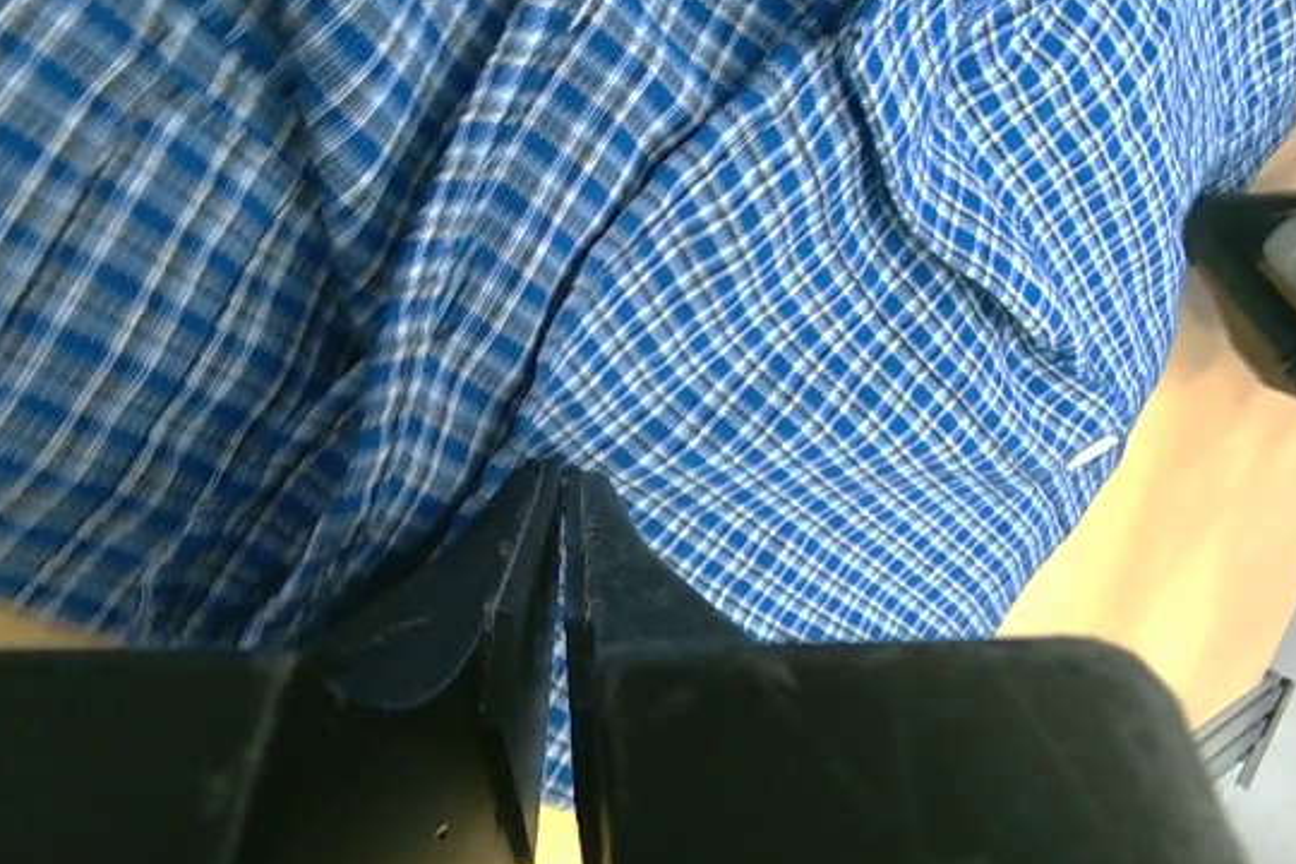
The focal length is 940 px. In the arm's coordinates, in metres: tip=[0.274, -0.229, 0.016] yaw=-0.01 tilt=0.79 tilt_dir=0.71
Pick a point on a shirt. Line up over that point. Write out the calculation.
Shirt: pixel (310, 162)
Going straight down, the gripper lands at: (560, 487)
Error right in the picture ≈ -0.037 m
Error up in the picture ≈ 0.056 m
Picture right, in the arm's axes = (cos(yaw), sin(yaw)) = (cos(-0.01), sin(-0.01)) = (1.000, -0.010)
Picture up, in the arm's axes = (-sin(yaw), cos(yaw)) = (0.010, 1.000)
Move = error right × picture right + error up × picture up = -0.037 × (1.000, -0.010) + 0.056 × (0.010, 1.000) = (-0.036, 0.056) m
Goal = tip + move = (0.274, -0.229) + (-0.036, 0.056) = (0.238, -0.173) m
Distance to move = √((-0.036)² + 0.056²) = 0.067 m
Lined up to begin with (within 0.02 m)? 0.067 ≥ 0.02, so no
